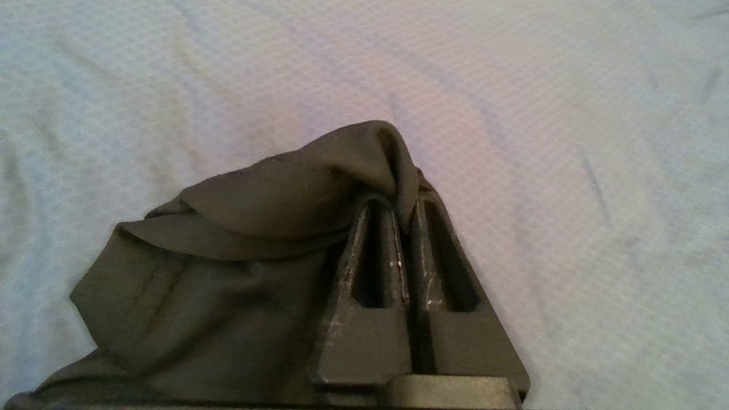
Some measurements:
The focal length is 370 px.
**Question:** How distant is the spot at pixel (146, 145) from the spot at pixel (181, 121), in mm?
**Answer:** 26 millimeters

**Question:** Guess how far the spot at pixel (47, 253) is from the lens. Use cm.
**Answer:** 18.5 centimeters

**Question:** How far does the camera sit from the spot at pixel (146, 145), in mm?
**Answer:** 220 millimeters

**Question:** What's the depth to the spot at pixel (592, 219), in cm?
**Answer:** 26.2 centimeters

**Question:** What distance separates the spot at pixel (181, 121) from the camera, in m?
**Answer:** 0.232 meters

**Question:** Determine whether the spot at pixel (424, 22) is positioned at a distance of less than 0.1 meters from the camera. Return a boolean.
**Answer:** False

